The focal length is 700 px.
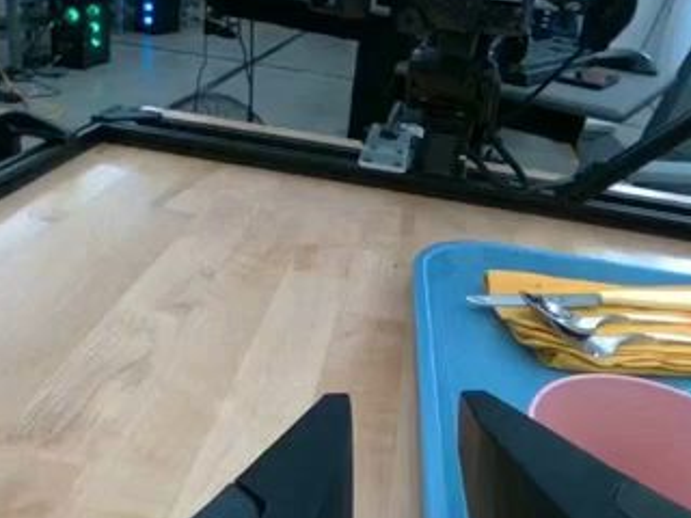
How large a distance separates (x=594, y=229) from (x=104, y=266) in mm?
465

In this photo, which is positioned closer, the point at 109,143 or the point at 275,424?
the point at 275,424

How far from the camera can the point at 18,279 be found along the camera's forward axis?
18.43 inches

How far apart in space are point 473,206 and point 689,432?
1.675ft

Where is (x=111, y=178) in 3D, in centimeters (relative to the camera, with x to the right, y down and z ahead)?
(-22.3, -7.7, 66.7)

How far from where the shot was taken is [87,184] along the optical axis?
0.646 m

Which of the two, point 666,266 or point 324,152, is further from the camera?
point 324,152

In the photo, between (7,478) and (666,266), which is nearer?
(7,478)

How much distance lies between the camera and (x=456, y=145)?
739mm

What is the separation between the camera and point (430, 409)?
0.357m

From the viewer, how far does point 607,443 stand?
0.776 ft

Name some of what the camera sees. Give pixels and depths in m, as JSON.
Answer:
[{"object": "cup", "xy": [674, 462], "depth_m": 0.230}]

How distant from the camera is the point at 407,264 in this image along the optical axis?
0.573m

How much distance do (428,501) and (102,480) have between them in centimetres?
14.7

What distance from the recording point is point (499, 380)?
1.394 feet

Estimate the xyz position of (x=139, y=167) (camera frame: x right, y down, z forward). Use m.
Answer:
(-0.207, -0.091, 0.703)

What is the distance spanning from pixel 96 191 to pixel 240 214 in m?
0.135

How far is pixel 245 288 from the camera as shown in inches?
19.59
